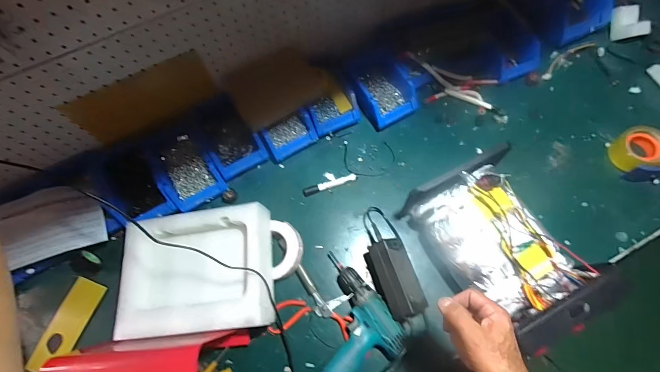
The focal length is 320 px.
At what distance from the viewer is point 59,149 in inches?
27.78

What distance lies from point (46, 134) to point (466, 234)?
0.865 metres

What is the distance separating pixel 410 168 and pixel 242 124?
416 mm

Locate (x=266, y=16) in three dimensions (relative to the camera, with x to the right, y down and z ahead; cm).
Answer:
(-12.8, -34.1, 64.9)

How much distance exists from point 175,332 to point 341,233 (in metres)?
0.377

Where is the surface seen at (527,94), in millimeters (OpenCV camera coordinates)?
(507, -235, 826)

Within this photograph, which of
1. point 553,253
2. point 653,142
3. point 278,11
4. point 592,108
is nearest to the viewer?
point 553,253

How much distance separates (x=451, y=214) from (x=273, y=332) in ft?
1.382

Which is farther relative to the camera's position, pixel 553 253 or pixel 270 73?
pixel 270 73

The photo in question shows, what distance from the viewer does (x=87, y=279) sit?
69.9cm

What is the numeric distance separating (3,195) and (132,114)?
0.297 m

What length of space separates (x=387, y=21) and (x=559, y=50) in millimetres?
456

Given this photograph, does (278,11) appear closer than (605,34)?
Yes

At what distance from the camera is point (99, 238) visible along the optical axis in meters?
0.692

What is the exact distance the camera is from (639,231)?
2.273 ft

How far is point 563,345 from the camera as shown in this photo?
126.0cm

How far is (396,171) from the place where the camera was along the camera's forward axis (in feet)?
2.536

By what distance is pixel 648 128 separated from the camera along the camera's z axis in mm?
725

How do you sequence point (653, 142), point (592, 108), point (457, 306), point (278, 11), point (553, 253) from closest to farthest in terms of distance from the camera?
point (457, 306) < point (553, 253) < point (278, 11) < point (653, 142) < point (592, 108)

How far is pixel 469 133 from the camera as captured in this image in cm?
79.7

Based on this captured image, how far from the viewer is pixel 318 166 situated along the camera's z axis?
77.7cm

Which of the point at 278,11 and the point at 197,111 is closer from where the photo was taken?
the point at 278,11

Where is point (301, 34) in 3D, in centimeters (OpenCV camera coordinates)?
(-6.6, -35.1, 74.6)
